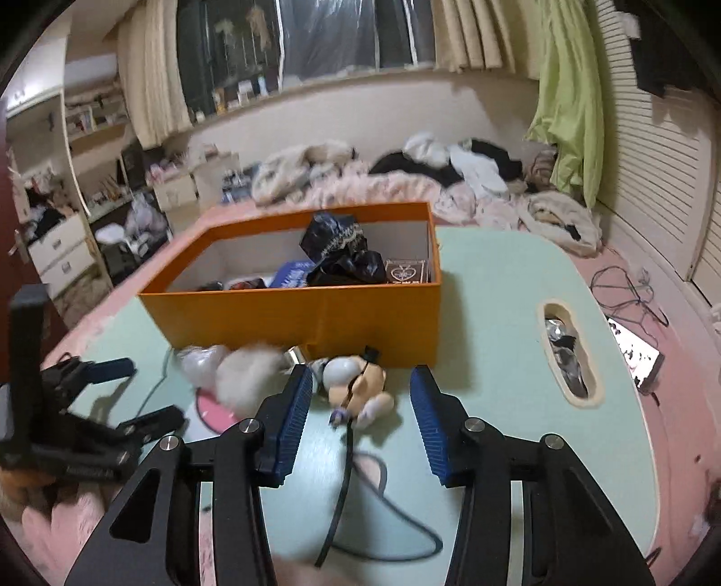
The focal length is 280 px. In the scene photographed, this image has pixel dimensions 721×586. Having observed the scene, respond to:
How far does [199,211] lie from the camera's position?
1.32 meters

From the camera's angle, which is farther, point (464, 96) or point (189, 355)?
point (464, 96)

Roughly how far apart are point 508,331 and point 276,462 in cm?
18.2

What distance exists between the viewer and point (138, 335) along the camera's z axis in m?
0.25

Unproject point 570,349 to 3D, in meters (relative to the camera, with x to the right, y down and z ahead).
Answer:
(0.159, 0.035, 0.162)

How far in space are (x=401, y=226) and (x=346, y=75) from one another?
139.3cm

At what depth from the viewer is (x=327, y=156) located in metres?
1.20

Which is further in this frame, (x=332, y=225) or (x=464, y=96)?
(x=464, y=96)

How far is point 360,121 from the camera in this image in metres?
1.20

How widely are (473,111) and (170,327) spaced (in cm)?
144.9

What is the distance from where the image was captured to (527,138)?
0.80 m

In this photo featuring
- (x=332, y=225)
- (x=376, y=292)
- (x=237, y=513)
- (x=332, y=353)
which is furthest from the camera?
(x=332, y=225)

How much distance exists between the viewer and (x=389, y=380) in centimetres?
17.1

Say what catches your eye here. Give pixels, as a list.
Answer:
- black cord (347, 473)

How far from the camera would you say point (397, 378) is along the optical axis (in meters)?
0.17

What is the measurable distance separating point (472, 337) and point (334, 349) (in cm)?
9.9

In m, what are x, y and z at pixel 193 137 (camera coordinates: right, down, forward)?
(-1.153, -1.149, 1.431)

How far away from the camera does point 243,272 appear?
1.006 feet
